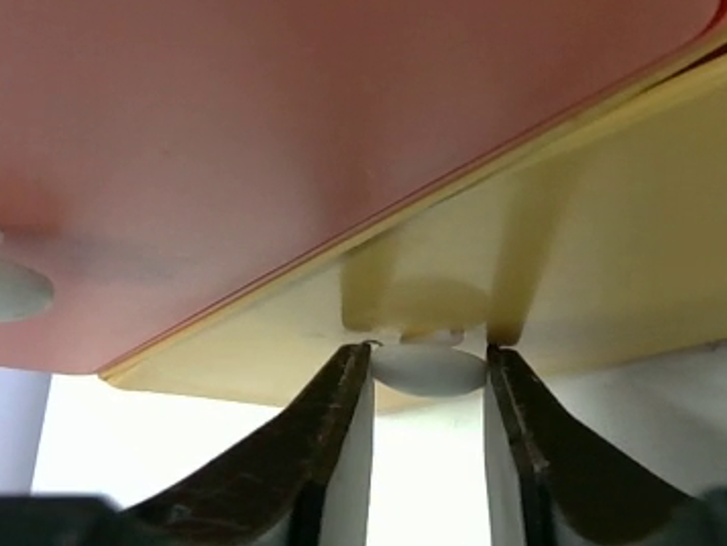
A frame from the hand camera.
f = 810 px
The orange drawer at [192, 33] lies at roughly 6.1 cm from the camera.
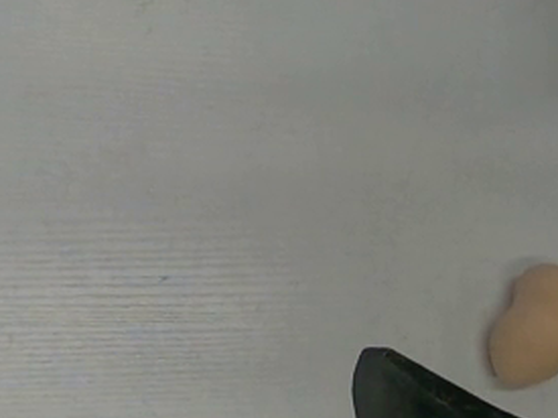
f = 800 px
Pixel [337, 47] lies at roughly 40.1 cm from the camera.
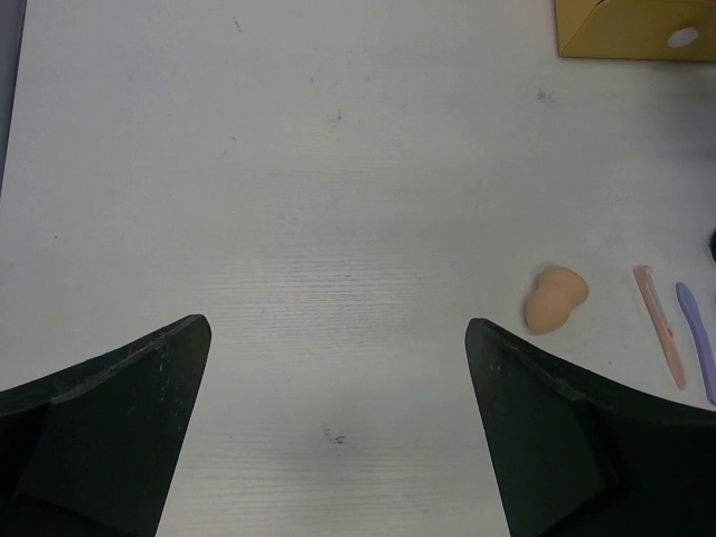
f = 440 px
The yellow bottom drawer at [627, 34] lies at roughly 37.0 cm from the camera.
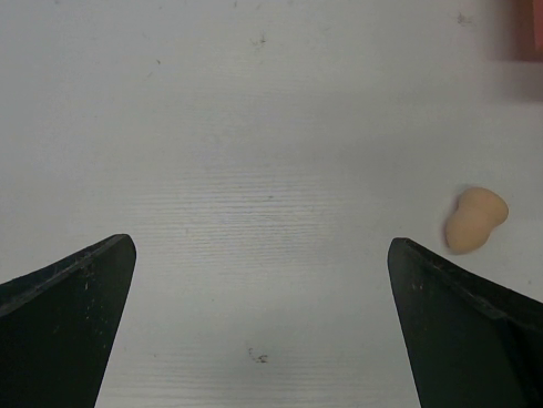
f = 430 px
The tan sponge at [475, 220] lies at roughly 33.7 cm from the camera.
